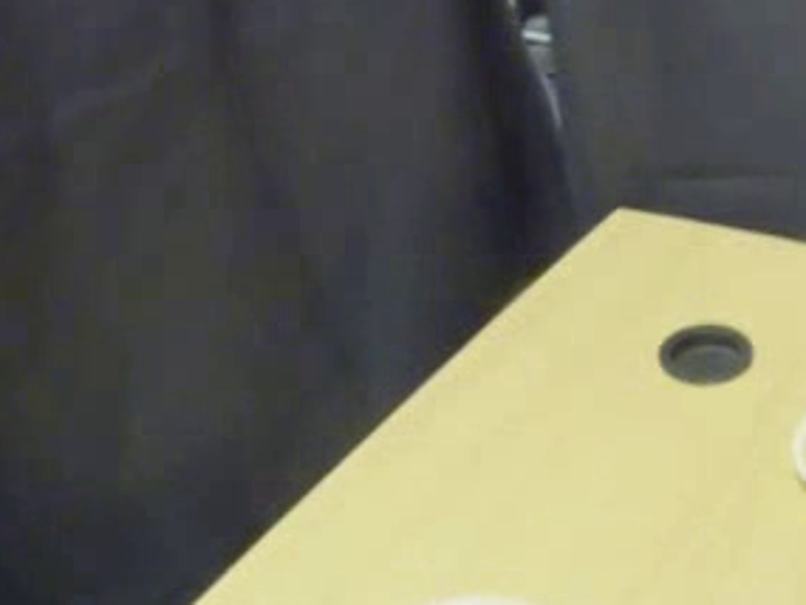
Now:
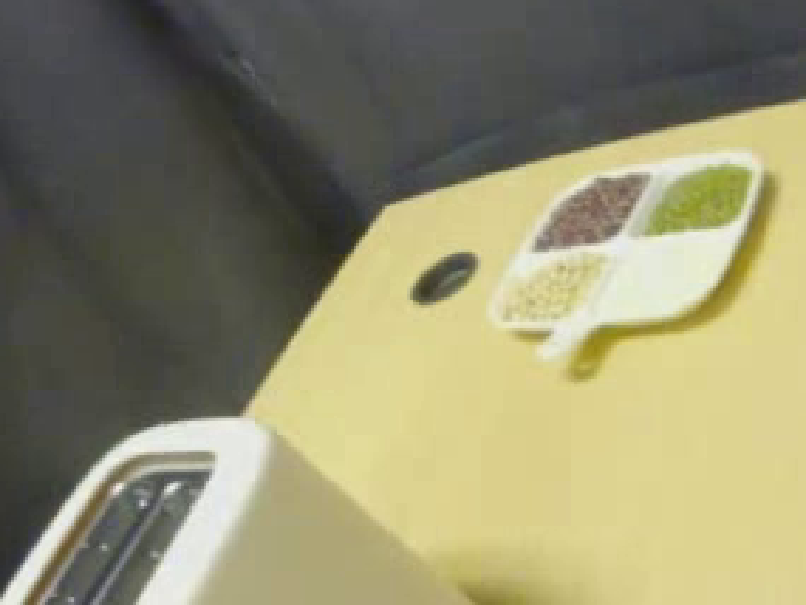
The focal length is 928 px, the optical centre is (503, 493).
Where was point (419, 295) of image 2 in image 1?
[668, 361]
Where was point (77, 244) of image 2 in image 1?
[254, 116]
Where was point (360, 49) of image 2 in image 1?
[682, 26]
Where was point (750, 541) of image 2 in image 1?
out of view
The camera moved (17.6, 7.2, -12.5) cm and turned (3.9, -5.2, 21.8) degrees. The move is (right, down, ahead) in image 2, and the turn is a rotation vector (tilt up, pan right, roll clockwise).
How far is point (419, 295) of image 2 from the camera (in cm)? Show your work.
In image 1: (668, 361)
Lens distortion: too large to triangulate
Depth by eye ≈ 66.5 cm
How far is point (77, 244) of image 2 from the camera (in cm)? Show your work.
In image 1: (254, 116)
Lens distortion: too large to triangulate
Depth by eye ≈ 78.7 cm
